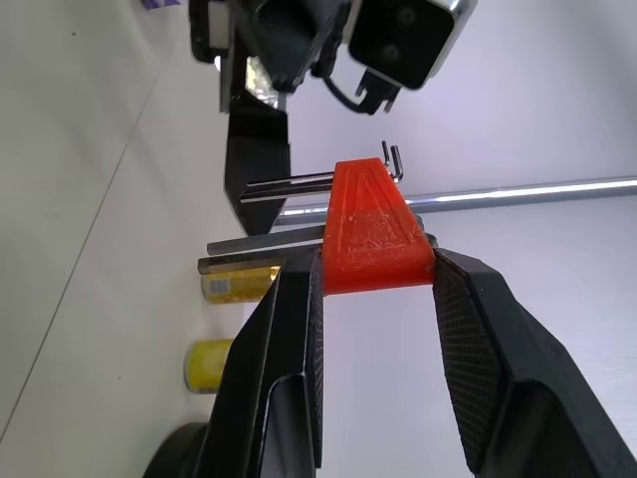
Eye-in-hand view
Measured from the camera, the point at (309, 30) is 14.5 centimetres away.
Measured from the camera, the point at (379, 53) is 16.7 centimetres away.
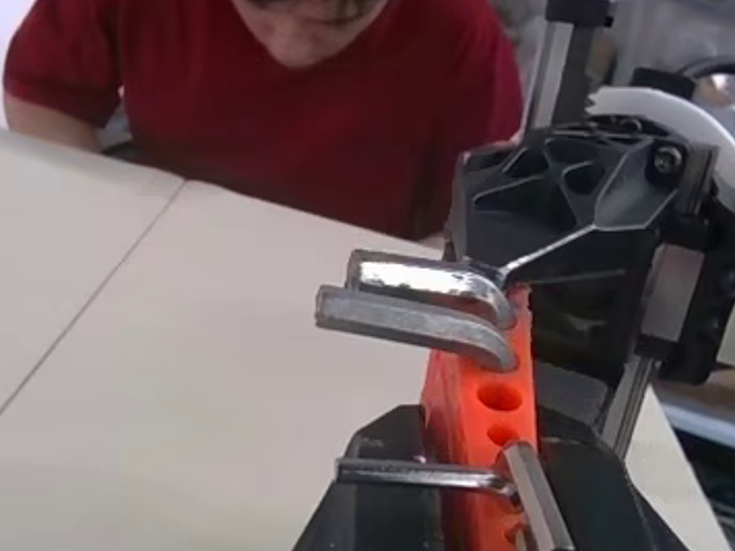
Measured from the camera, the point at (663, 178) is 15.1 centimetres away.
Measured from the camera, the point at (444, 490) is 6.9 centimetres away.
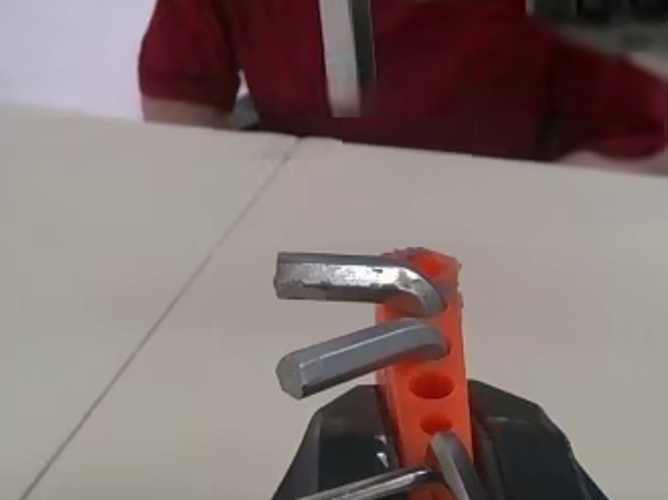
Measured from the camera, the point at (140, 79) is 96.4 centimetres away.
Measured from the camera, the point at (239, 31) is 90.4 centimetres away.
